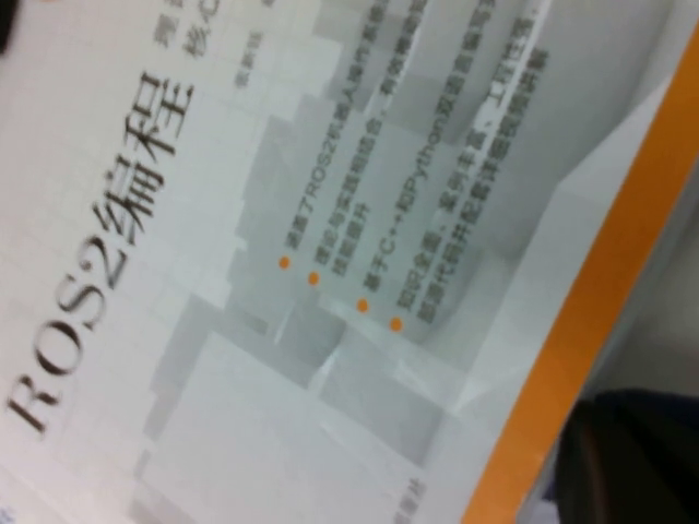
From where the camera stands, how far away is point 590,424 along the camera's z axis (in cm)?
10.6

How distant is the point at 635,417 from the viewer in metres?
0.11

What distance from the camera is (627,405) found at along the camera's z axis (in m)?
0.11

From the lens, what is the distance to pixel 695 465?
9.3 cm

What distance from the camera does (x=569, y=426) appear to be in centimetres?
11.5

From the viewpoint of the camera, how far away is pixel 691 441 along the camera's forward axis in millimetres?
99

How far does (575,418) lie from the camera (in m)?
0.11

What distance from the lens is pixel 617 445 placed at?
0.323ft

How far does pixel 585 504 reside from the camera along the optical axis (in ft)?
0.33
